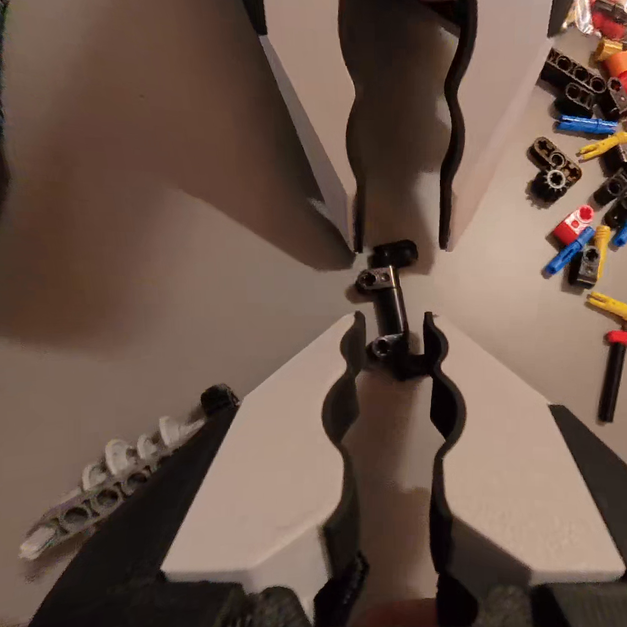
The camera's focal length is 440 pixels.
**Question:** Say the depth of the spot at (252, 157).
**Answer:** Approximately 7 inches.

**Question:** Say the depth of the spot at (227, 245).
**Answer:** Approximately 7 inches.

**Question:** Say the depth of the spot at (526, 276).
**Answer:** Approximately 6 inches.

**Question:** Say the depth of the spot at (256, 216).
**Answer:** Approximately 7 inches.

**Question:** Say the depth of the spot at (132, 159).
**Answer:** Approximately 7 inches.

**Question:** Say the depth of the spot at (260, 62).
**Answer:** Approximately 7 inches.

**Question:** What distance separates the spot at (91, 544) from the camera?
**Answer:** Roughly 3 inches from the viewpoint.

